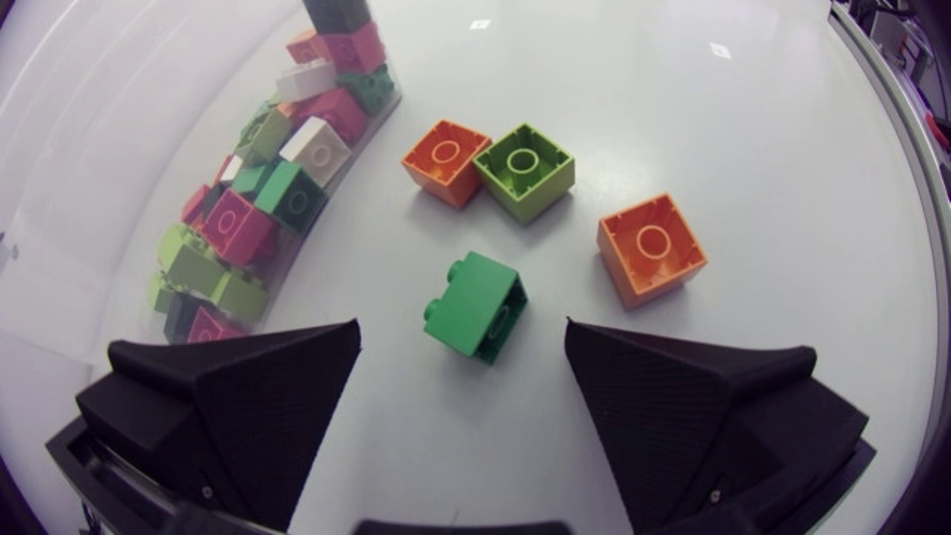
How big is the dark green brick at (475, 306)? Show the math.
Real span ≈ 3.1 cm
Edge pixels: (451, 350), (499, 264)
Span in the image = √((499 − 451)² + (350 − 264)²) = 98 px
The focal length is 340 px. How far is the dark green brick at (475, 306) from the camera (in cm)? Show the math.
Depth = focal length × real span ÷ span in the image = 340 × 3.1 ÷ 98 = 10.8 cm
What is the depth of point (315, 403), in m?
0.07
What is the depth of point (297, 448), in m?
0.06
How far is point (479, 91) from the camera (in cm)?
19.8
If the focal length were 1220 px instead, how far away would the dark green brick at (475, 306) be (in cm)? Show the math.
Depth = focal length × real span ÷ span in the image = 1220 × 3.1 ÷ 98 = 38.6 cm
